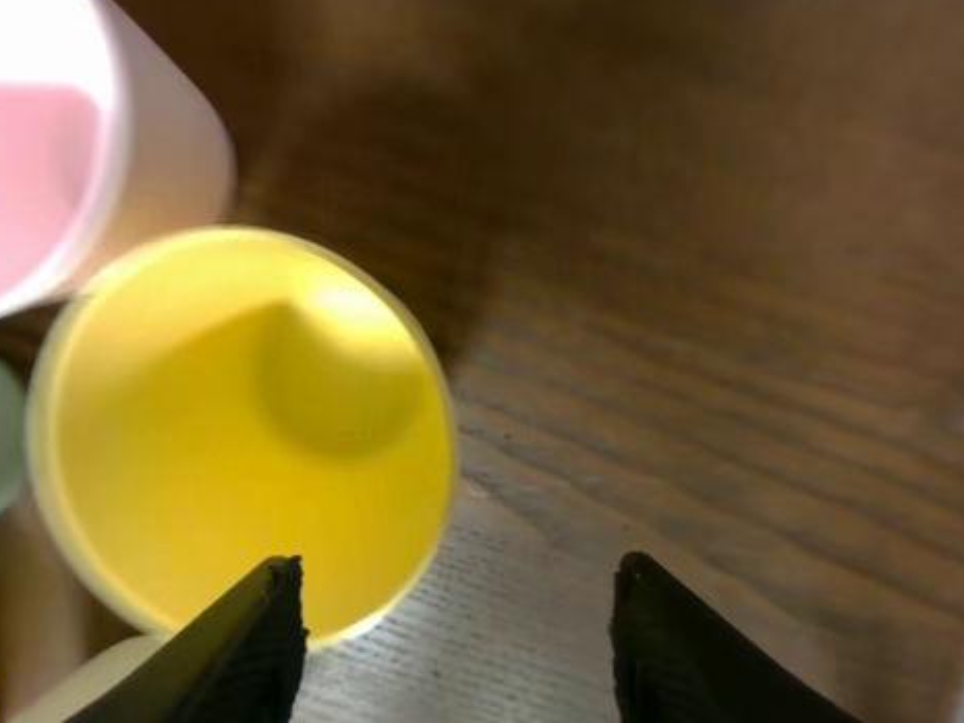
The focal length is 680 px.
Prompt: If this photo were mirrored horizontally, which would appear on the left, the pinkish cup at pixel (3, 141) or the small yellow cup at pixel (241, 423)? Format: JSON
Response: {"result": "the small yellow cup"}

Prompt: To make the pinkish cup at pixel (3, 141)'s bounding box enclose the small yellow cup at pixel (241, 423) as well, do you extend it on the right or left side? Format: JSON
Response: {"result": "right"}

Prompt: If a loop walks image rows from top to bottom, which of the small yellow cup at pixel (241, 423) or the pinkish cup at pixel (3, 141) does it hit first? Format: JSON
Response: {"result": "the pinkish cup"}

